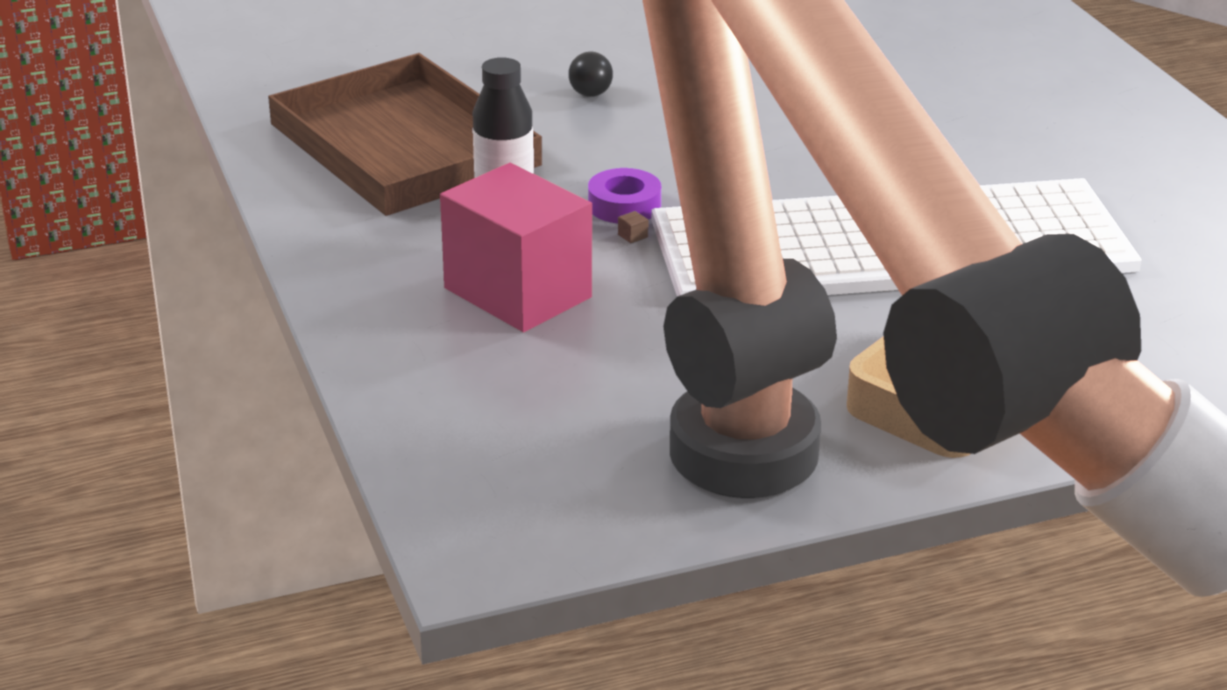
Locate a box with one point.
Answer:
[516, 246]

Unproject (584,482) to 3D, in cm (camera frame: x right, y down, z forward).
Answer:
(-1.9, 9.1, 140.1)

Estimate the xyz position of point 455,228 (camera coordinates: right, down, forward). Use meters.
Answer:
(-0.117, -0.086, 1.564)

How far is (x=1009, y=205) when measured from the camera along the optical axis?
1684 millimetres

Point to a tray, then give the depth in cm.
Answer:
[387,130], 181.7 cm

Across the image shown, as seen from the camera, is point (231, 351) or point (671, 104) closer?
point (671, 104)

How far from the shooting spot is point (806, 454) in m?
1.386

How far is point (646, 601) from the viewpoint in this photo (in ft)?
4.361

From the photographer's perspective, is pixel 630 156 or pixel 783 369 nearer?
pixel 783 369

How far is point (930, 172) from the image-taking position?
3.215ft

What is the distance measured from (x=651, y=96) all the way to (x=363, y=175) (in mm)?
303

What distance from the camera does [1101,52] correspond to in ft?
6.439

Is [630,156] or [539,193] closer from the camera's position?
[539,193]

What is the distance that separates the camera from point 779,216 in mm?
1667

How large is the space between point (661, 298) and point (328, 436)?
0.280 m

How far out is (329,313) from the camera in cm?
157.5

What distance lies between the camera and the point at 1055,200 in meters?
1.690

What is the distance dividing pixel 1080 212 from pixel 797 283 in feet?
1.345

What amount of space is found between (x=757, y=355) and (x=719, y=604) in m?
1.436
